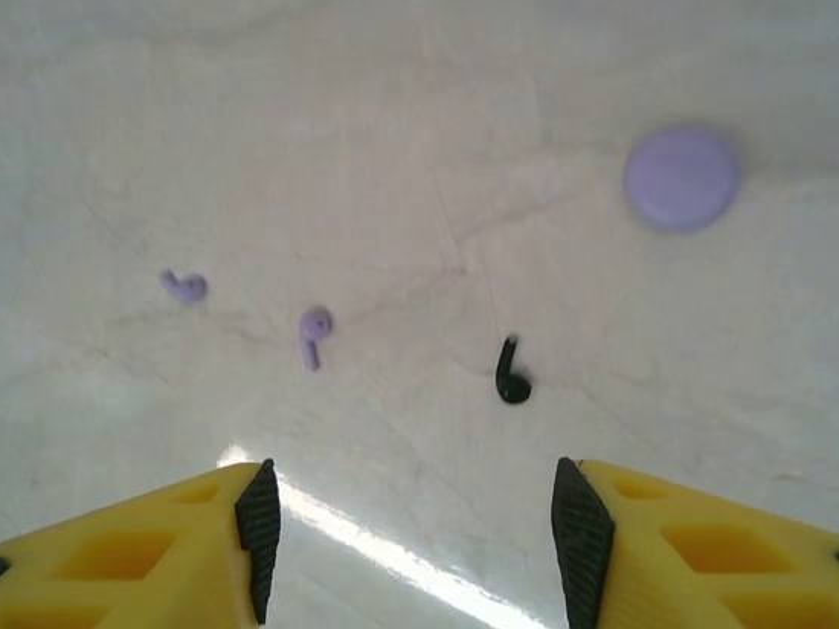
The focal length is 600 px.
Input: is the black earbud near [511, 385] more right than the gripper fingers
A: No B: Yes
Output: B
Input: Range to the black earbud near [511, 385]?
A: 29.8 centimetres B: 50.6 centimetres C: 17.6 centimetres D: 10.3 centimetres
Output: A
